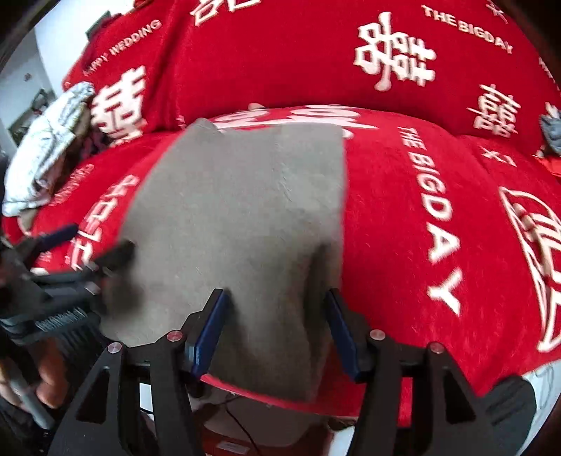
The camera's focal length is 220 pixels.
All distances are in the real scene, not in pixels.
Pixel [147, 231] and pixel [94, 277] are 2.7in apart.
Seen from the camera, of pixel [201, 245] and pixel [293, 76] the further one is pixel [293, 76].
The picture puts pixel [147, 231] at a depth of 6.3in.
